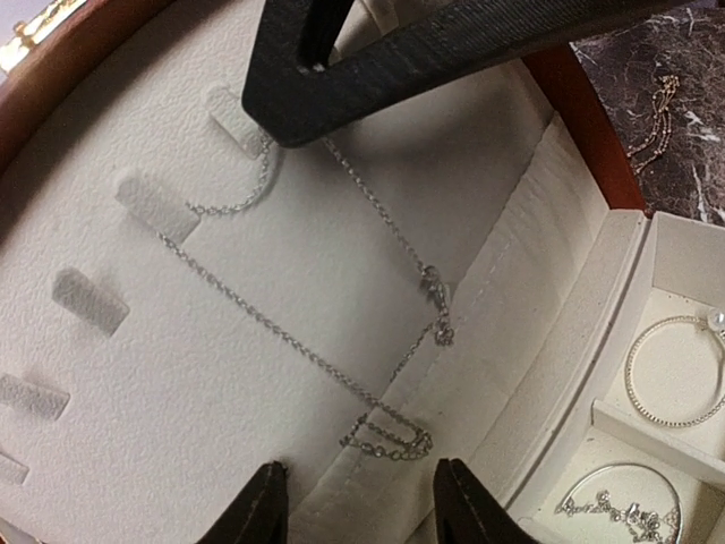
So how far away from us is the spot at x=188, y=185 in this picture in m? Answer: 0.075 m.
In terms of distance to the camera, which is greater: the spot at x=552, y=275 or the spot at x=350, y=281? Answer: The spot at x=552, y=275.
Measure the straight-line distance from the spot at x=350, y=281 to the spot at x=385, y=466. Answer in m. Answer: 0.057 m.
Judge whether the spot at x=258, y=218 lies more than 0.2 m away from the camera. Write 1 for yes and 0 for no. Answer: 0
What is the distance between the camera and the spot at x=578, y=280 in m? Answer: 0.141 m.
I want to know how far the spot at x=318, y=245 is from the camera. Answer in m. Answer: 0.090 m.
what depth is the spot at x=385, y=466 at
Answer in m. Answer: 0.105 m.
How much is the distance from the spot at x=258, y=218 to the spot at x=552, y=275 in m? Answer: 0.109 m.
